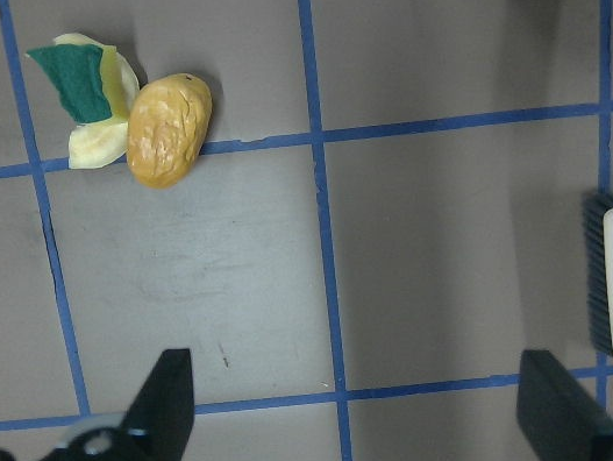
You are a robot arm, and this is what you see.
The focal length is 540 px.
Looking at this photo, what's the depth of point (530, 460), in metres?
0.487

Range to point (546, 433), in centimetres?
12.0

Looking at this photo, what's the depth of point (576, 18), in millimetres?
424

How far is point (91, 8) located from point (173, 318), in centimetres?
26.1

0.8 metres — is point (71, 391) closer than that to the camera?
Yep

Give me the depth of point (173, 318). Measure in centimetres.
46.9

